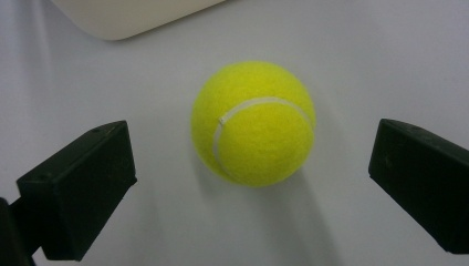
the ball camera range (centimetres) = 10
the ball breadth (centimetres) = 6
